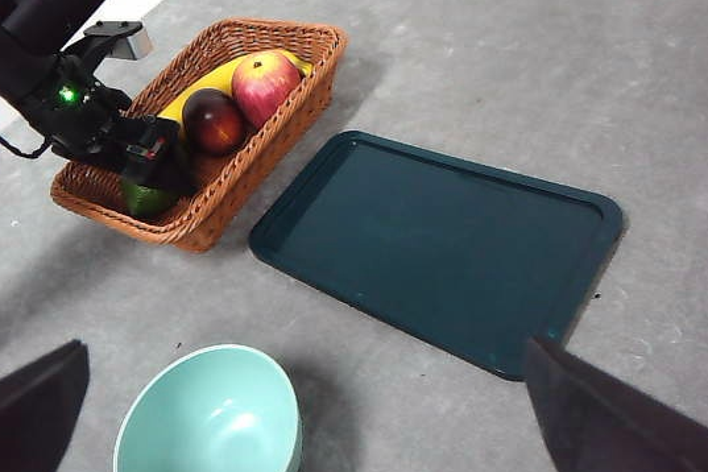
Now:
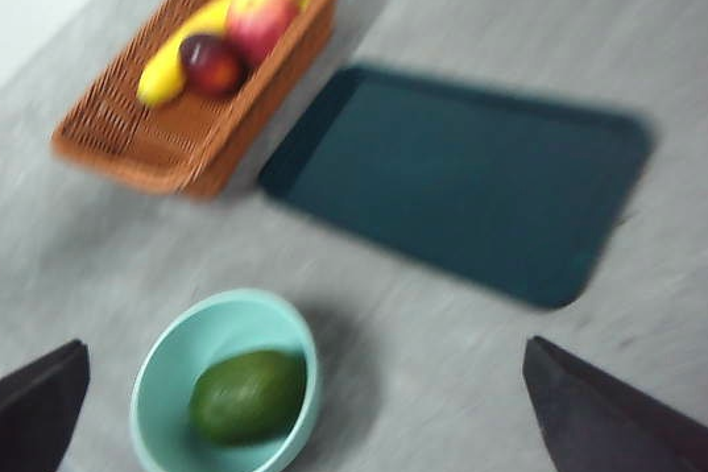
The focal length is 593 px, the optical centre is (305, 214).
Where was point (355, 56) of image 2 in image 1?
[350, 124]
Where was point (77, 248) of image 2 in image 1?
[66, 293]
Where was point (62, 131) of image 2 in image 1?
[63, 176]
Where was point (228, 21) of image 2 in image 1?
[234, 83]
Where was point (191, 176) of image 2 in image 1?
[187, 228]
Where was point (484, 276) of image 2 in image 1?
[463, 343]
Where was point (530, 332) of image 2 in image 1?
[499, 403]
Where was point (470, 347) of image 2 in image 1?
[446, 413]
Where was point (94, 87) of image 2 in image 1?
hidden
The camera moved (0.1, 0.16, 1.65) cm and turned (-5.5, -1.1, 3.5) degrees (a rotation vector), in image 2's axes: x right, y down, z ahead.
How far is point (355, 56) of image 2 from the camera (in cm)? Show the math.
In image 1: (350, 124)
Lens distortion: small
Without the rotation = (350, 124) rotated by (5.5, 1.1, -3.5) degrees = (355, 62)
Disparity in y = 62 - 56 = 6 px, too small to triangulate
Estimated depth: about 55.4 cm
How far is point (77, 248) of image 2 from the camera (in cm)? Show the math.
In image 1: (66, 293)
Lens distortion: small
Without the rotation = (66, 293) rotated by (5.5, 1.1, -3.5) degrees = (85, 249)
Disparity in x = 85 - 77 = 8 px, too small to triangulate
Estimated depth: about 54.2 cm
